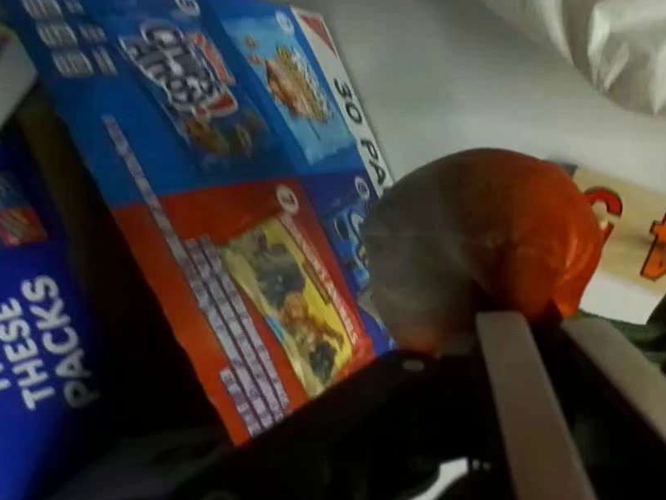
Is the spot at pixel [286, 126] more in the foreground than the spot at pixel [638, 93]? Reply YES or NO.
NO.
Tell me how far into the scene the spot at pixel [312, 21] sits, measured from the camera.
Maybe 41.1 cm.
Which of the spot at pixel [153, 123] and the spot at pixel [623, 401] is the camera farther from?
The spot at pixel [153, 123], it's more distant.
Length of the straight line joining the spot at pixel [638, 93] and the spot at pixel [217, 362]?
Approximately 24.4 cm.
